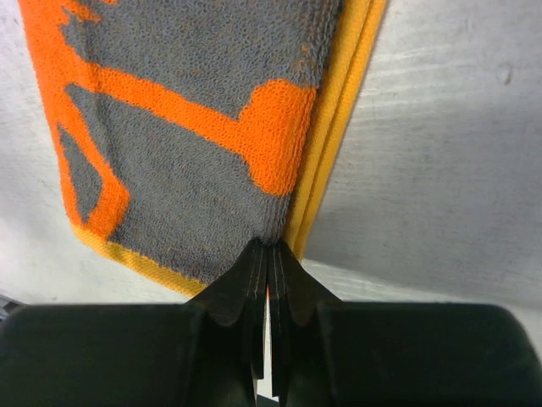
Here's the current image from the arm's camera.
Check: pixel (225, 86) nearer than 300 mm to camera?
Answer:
yes
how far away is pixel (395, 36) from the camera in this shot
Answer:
89 mm
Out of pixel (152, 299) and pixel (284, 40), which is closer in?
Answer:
pixel (284, 40)
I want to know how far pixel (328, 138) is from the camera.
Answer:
110 mm
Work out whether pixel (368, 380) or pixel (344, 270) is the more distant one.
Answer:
pixel (344, 270)
